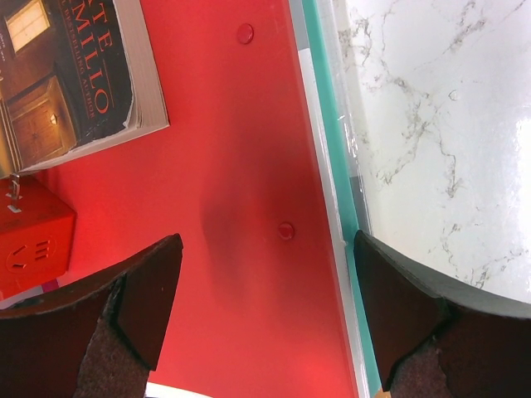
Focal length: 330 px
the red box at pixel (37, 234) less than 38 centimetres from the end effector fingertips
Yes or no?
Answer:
Yes.
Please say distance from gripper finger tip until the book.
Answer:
12.8 centimetres.
